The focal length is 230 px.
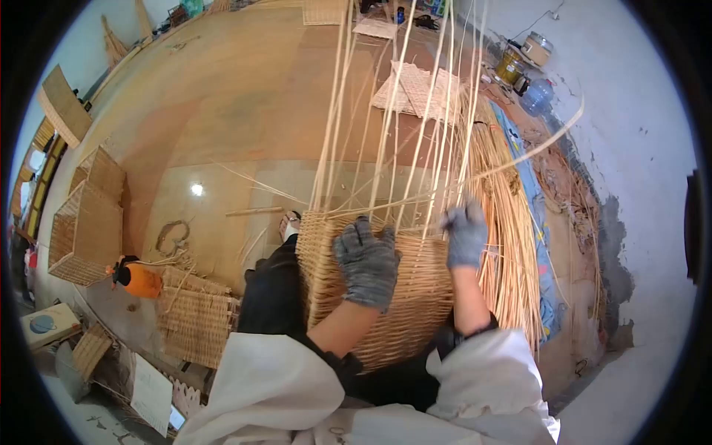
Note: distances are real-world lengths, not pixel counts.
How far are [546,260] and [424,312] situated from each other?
884 millimetres

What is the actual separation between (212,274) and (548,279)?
4.806 feet

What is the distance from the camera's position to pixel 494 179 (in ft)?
2.965

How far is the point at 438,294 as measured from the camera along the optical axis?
1.449ft

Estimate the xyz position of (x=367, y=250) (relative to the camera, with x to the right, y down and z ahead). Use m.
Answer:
(0.018, 0.029, 0.310)

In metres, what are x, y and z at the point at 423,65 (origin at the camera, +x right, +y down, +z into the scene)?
(0.484, -1.137, 1.232)

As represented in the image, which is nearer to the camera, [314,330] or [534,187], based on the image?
[314,330]

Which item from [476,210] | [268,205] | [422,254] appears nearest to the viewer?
[476,210]

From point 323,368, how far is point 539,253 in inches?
43.18

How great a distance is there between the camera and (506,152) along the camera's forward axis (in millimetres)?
1014

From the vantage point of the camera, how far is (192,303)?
0.623 m

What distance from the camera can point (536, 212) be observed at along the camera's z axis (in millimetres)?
919

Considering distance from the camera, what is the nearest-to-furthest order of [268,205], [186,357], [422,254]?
[422,254] < [186,357] < [268,205]

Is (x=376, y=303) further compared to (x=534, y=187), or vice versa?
(x=534, y=187)

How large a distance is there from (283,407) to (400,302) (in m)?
0.285

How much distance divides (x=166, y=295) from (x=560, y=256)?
1.892 m

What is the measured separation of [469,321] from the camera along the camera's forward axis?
11.57 inches

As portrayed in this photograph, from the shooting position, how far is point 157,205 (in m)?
0.741

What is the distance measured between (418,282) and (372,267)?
163mm

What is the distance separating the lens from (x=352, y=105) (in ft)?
2.055

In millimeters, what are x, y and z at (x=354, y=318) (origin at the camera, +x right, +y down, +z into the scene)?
(0, 113, 275)

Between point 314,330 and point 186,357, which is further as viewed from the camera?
point 186,357

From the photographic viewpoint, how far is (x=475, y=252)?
1.005 feet
